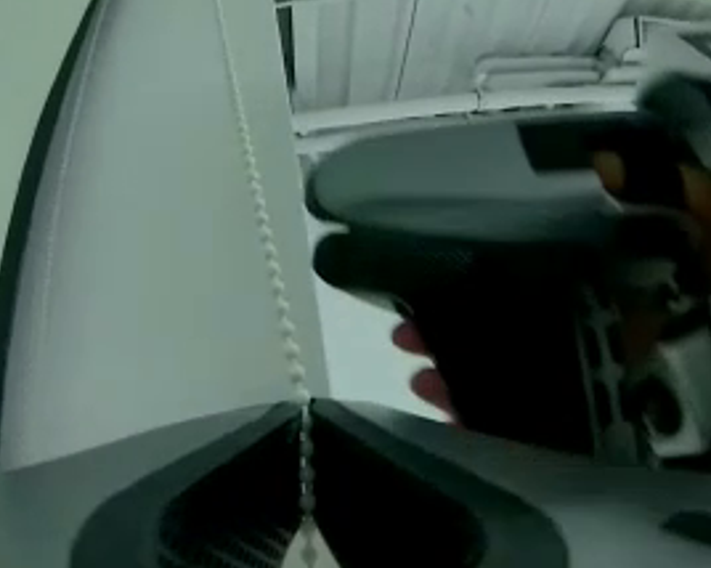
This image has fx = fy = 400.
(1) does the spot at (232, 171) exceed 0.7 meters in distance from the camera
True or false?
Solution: False.
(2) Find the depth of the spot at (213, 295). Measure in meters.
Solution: I'd say 0.271 meters.
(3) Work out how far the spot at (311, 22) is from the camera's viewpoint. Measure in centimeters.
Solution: Maybe 130.6 centimeters.
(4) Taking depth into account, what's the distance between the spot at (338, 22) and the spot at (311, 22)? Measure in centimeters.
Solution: It's about 30.8 centimeters.
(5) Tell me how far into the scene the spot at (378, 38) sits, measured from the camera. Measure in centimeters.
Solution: Roughly 167.1 centimeters.
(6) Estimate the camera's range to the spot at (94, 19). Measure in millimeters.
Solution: 357 millimeters or so.
